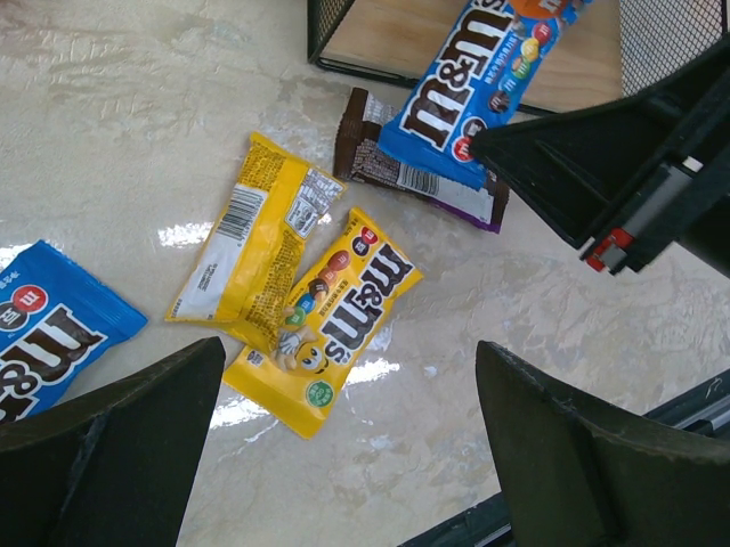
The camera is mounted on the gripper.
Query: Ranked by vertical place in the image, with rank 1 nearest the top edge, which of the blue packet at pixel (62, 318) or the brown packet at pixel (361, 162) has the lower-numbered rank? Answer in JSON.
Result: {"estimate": "the brown packet"}
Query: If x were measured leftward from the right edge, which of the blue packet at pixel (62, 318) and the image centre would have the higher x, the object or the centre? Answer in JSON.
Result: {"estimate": "the object"}
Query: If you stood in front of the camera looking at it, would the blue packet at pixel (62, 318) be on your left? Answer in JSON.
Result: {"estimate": "no"}
